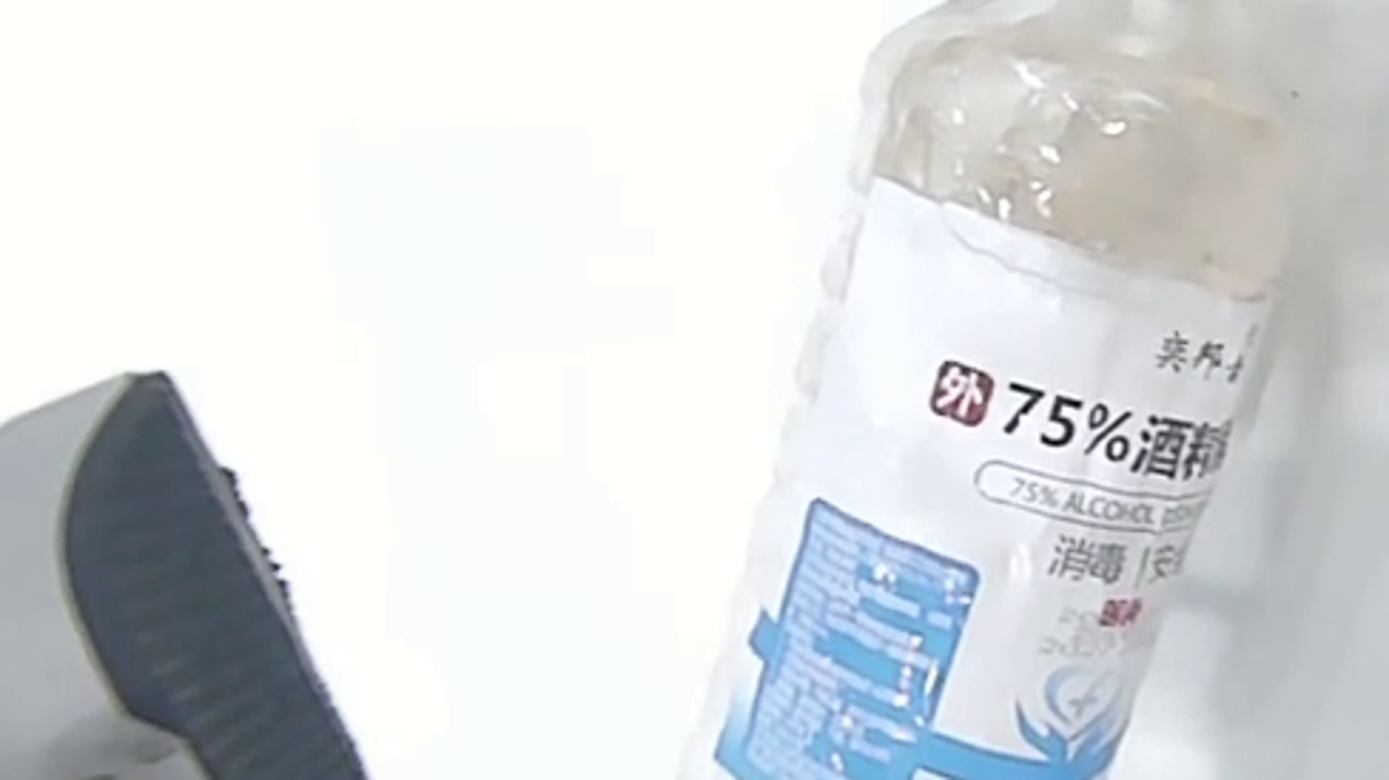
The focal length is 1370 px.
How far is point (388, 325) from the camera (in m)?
0.253
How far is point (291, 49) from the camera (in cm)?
24.2
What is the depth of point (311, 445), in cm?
26.3
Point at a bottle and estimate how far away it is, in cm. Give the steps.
Pixel: (1031, 362)
Opposite edges: (823, 310), (1238, 421)
Apparent span = sqrt((1238 - 823)^2 + (421 - 310)^2) = 430 px
Real span: about 5.7 cm
Distance from the camera = focal length * real span / apparent span = 1370 * 5.7 / 430 = 18.2 cm
